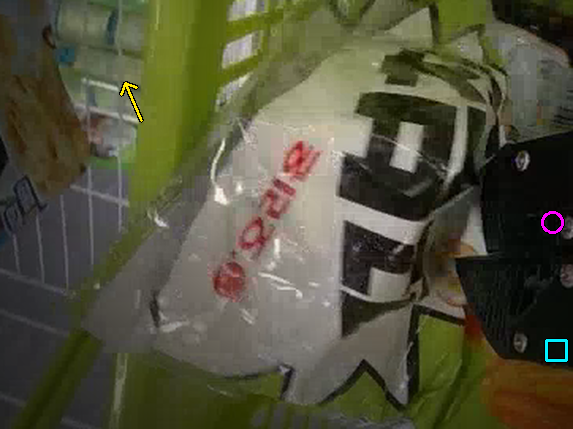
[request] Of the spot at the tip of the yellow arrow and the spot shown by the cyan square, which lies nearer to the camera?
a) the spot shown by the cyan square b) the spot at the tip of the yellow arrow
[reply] a
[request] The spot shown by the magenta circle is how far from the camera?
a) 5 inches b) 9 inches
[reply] a
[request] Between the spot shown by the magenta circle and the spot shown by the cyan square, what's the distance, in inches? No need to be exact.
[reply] 1 inch
